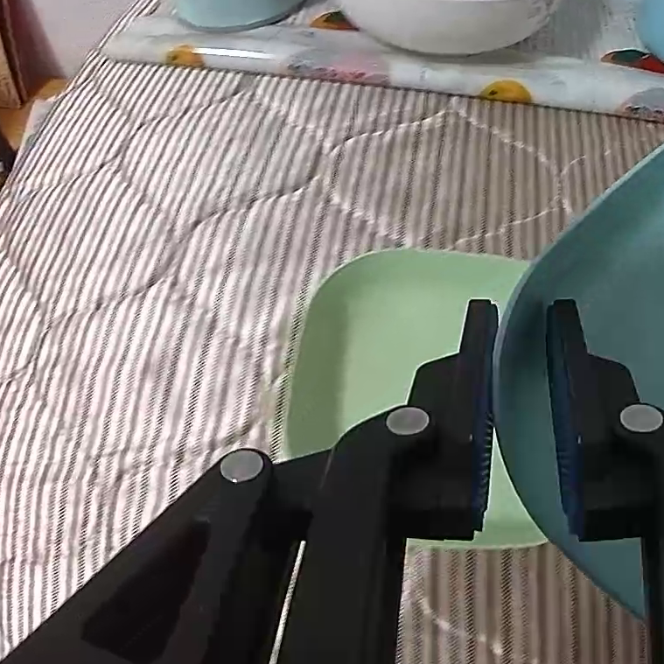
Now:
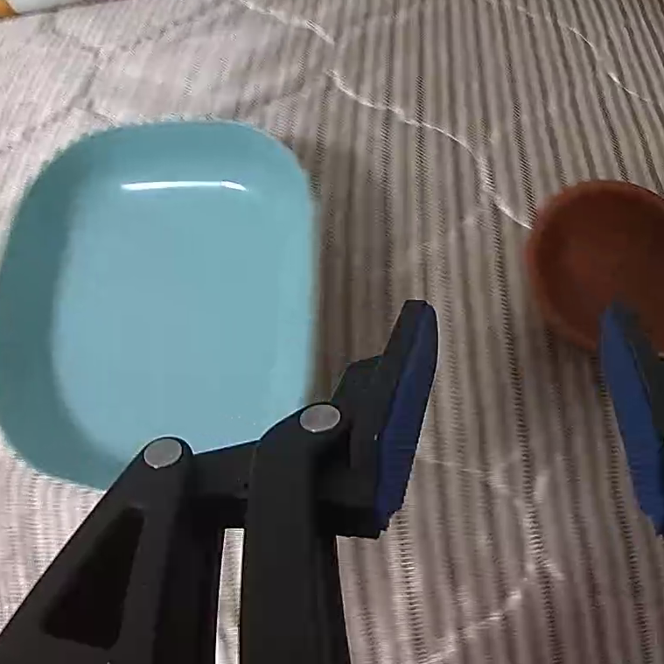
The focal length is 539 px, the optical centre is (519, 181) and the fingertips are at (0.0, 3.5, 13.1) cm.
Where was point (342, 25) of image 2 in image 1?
[562, 156]
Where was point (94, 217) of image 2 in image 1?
[374, 328]
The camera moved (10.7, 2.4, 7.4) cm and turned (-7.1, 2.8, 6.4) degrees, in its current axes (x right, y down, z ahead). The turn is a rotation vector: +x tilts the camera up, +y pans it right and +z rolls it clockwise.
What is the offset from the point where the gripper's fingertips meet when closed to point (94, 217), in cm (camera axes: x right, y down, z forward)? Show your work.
In image 1: (374, 328)
Lens distortion: too large to triangulate
Estimated depth ≈ 18.0 cm
Right of the camera ≈ -18.5 cm
Down from the camera ≈ 1.6 cm
Offset = (right, down, depth) − fingertips = (-18.5, 1.6, 18.0) − (0.0, 3.5, 13.1) = (-18.5, -1.9, 4.9) cm
If I closed now, would that point be between the fingertips? no
